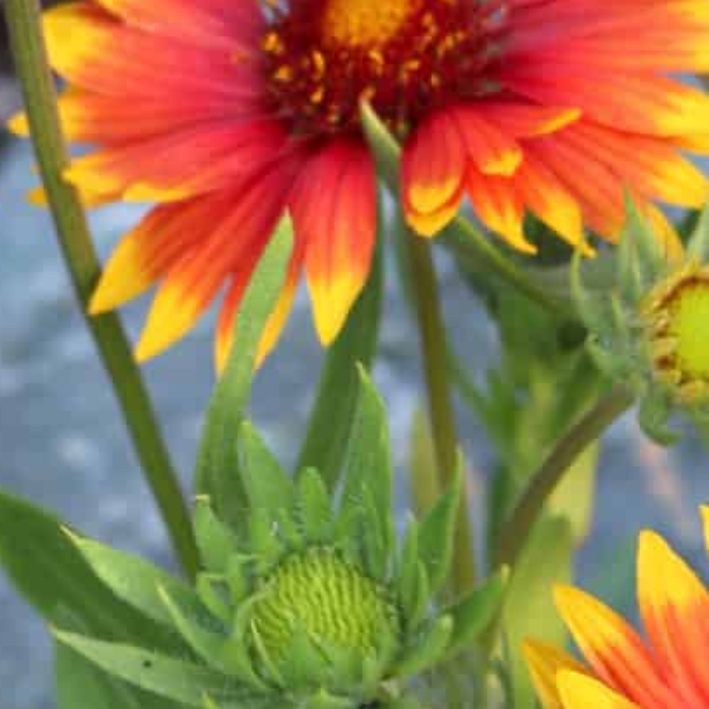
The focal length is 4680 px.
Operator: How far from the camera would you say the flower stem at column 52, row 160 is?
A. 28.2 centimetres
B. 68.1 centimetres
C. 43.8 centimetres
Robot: C
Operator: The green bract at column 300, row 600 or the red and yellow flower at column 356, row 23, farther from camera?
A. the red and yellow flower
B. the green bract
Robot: A
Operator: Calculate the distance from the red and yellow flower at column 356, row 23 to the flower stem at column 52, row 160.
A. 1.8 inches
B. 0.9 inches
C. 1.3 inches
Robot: A
